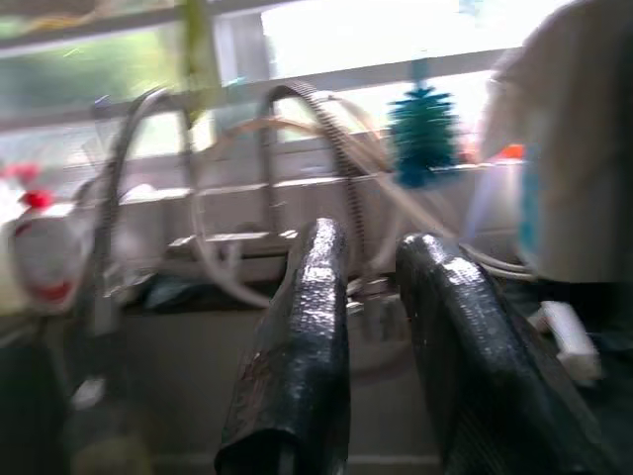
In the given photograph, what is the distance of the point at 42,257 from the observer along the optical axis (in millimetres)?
493

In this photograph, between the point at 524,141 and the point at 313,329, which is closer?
the point at 313,329

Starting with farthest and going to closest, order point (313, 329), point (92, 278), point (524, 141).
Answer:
point (524, 141) → point (92, 278) → point (313, 329)

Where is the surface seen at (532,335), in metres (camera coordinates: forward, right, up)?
(0.061, 0.033, -0.016)

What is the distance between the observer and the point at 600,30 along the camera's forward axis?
0.965ft

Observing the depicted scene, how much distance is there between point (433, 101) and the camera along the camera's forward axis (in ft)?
1.06

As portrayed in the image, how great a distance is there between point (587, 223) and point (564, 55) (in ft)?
0.45

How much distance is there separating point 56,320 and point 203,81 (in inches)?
14.14

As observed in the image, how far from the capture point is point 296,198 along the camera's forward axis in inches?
18.62

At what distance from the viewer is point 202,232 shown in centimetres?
47.4

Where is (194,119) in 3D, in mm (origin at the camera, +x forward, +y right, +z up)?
(462, -146, 131)

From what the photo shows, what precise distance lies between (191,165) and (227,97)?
97 millimetres

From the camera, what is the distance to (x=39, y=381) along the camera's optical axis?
19.41 inches

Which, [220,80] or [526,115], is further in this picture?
[220,80]

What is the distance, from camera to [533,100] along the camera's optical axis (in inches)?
13.14

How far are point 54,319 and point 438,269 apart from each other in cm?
57.5

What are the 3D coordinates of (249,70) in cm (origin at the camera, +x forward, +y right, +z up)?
(50.7, -8.9, 20.6)

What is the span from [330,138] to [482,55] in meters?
0.24

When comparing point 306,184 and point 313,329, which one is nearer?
point 313,329

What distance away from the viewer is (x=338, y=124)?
0.35 m

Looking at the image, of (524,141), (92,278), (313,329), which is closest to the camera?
(313,329)

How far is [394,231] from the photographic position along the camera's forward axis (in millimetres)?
454

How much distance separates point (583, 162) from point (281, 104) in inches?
11.52
